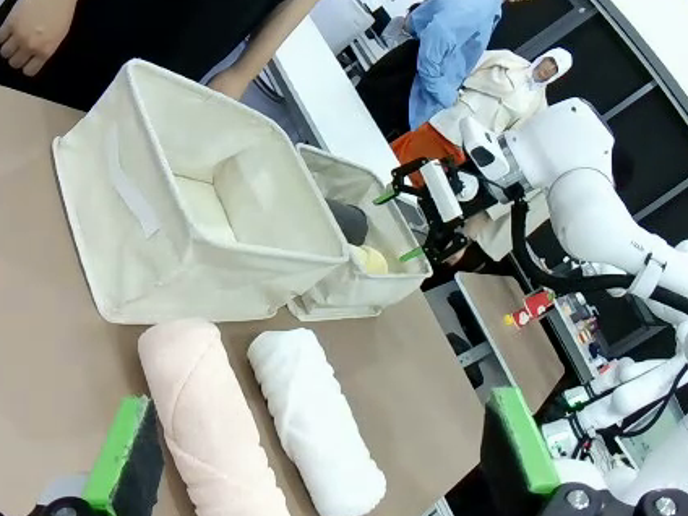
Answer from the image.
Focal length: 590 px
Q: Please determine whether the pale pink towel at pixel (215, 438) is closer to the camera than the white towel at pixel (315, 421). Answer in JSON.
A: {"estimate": true}
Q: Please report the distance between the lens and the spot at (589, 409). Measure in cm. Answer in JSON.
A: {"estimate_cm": 205.1}
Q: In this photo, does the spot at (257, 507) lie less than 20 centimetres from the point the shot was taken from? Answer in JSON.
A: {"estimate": false}
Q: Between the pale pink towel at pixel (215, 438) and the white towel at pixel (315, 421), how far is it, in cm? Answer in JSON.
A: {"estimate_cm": 15.2}
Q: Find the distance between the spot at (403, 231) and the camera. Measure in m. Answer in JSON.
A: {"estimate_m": 1.009}
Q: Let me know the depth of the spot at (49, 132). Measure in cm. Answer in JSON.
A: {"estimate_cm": 55.9}
